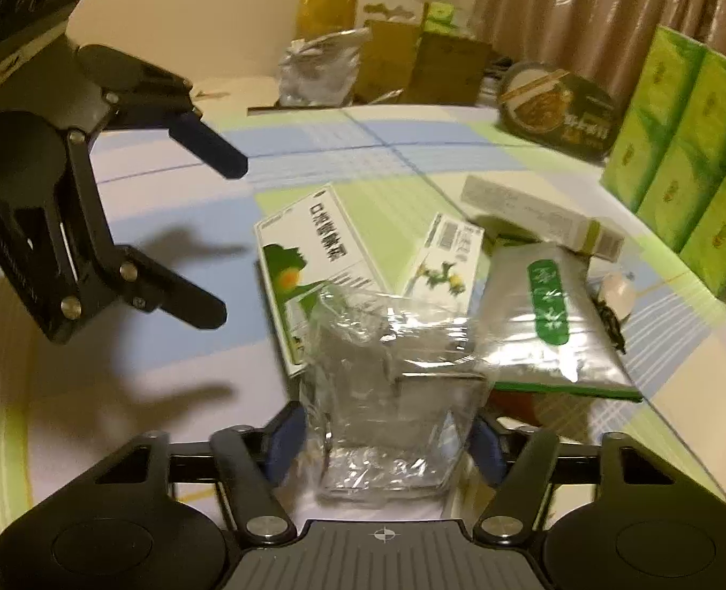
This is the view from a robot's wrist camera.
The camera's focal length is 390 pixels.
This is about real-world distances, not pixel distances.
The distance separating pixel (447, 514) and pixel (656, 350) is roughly 22.8cm.
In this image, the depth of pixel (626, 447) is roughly 7.0cm.
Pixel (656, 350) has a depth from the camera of 25.3cm.
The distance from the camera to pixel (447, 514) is 14.8cm.
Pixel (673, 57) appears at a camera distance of 31.3cm.
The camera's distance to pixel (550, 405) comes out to 20.5cm.
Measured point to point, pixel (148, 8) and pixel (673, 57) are 169.3cm apart.
